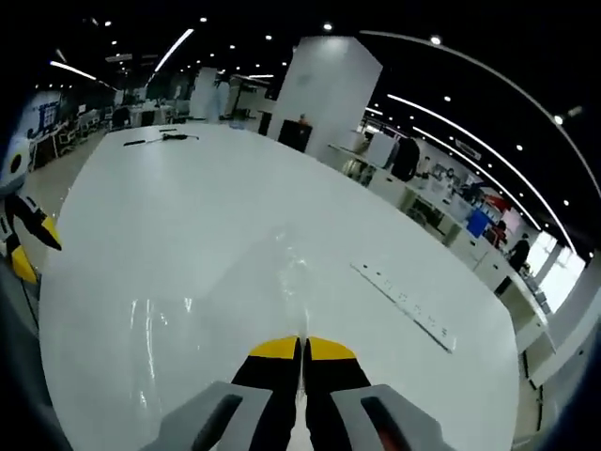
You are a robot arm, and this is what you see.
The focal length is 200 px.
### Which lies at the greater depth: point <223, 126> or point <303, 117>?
Point <303, 117>

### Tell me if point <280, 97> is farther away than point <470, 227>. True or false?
True

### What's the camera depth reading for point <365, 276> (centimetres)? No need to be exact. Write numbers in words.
Thirty-eight centimetres

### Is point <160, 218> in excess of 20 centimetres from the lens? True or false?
True

